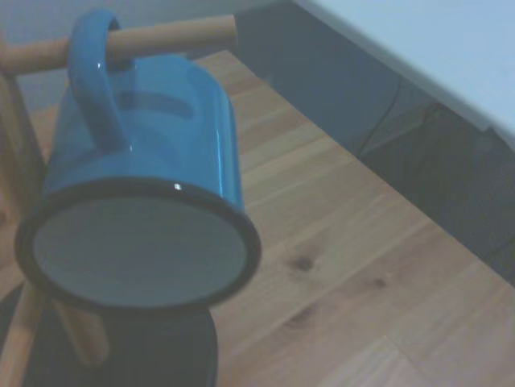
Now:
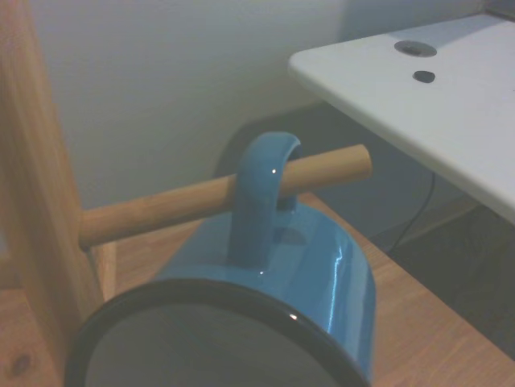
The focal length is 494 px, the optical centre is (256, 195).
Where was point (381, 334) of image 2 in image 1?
[311, 193]
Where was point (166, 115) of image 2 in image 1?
[128, 13]
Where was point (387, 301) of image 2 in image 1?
[319, 168]
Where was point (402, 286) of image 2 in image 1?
[334, 156]
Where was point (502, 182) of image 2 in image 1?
[436, 66]
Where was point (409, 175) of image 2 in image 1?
[378, 78]
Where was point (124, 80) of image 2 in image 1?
out of view
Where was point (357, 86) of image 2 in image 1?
out of view
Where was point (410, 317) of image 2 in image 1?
[338, 179]
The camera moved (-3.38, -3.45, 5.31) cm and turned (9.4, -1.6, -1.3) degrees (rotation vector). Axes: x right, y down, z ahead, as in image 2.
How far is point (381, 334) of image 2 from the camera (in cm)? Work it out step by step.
In image 1: (311, 193)
Lens distortion: small
With the camera's turn undone = (311, 193) rotated by (-9.4, 1.6, 1.3) degrees = (325, 276)
Parallax in y = 276 - 334 = -58 px
Pixels from centre = 276 - 195 = 81 px
Depth = (focal length * move down - pixels from centre * move ahead) / parallax = (494 * (-3.45) - 81 * 5.31) / (-58) = (-1704.3 - 430.11) / (-58) = -2134.41 / (-58) = 36.8 cm
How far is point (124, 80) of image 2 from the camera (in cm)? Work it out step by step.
In image 1: out of view, so can't triangulate
Estimated depth ~ 70.6 cm
